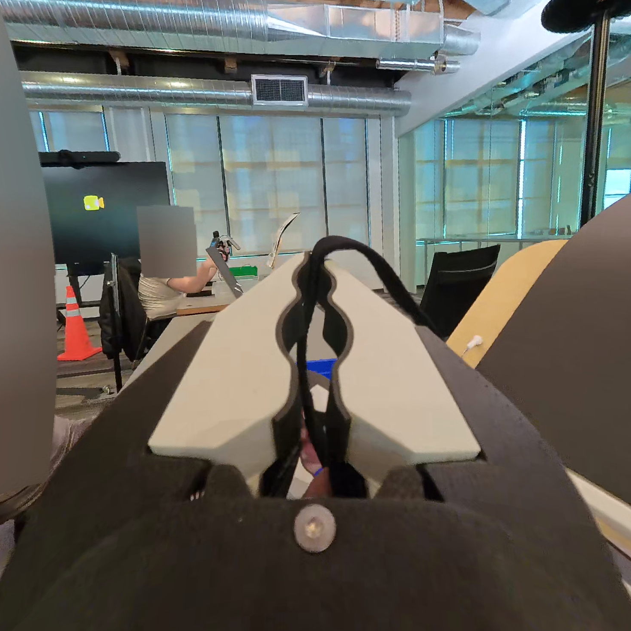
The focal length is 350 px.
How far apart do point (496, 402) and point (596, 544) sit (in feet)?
0.086

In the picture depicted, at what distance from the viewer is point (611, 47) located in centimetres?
301.5

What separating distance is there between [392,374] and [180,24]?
140.23 inches

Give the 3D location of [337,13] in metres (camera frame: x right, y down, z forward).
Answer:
(0.182, -2.630, 2.810)

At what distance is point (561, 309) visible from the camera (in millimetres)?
322

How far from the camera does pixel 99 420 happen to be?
70 mm

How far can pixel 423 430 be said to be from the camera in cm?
7.0

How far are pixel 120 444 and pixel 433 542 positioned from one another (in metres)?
0.055

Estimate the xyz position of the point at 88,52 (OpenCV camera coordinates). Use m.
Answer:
(-2.645, -3.051, 3.750)

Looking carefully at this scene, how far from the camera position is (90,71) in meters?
3.841

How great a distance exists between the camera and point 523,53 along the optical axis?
9.277ft

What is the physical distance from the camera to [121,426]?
69 millimetres

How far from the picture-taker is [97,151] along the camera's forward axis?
10.080 feet

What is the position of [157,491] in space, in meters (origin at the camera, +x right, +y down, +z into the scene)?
(-0.026, 0.029, 0.059)

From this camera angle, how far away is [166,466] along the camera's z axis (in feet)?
0.206

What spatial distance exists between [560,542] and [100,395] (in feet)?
9.702

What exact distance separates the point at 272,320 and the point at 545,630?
7.5cm

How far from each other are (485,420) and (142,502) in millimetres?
65
